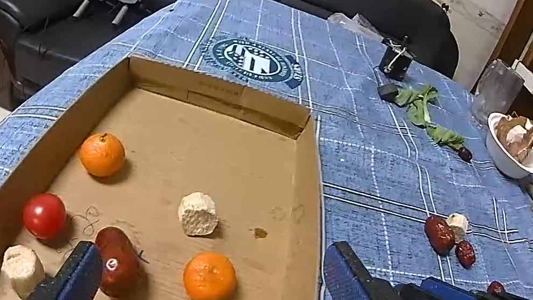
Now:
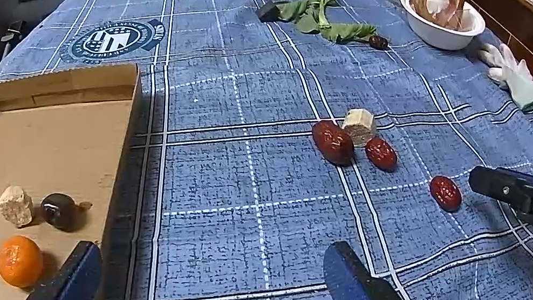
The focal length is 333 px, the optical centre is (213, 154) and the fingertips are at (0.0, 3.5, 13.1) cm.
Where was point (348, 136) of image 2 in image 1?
[453, 235]
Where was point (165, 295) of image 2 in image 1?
out of view
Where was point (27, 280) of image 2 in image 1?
out of view
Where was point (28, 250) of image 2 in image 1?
[230, 271]
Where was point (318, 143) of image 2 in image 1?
[429, 232]
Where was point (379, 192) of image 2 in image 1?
[459, 282]
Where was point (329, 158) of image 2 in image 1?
[435, 246]
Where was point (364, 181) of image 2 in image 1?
[452, 271]
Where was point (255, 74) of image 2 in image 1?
[387, 154]
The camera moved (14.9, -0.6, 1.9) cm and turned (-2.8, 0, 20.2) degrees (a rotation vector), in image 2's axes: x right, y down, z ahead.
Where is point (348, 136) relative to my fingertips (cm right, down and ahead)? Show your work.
Match in image 1: (453, 235)
Lens distortion: too large to triangulate
Estimated depth ≈ 25.0 cm
Right of the camera ≈ 10.7 cm
Down from the camera ≈ -1.4 cm
Offset = (right, down, depth) - fingertips = (10.7, -1.4, 25.0) - (0.0, 3.5, 13.1) = (10.7, -4.9, 11.9) cm
Is that point where the fingertips would close? no
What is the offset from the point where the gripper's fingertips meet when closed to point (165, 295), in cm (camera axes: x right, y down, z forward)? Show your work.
Match in image 1: out of view, so can't triangulate
Estimated depth ≈ 18.9 cm
Right of the camera ≈ -2.9 cm
Down from the camera ≈ 8.6 cm
Offset = (right, down, depth) - fingertips = (-2.9, 8.6, 18.9) - (0.0, 3.5, 13.1) = (-2.9, 5.1, 5.8) cm
Is that point where the fingertips would close? no
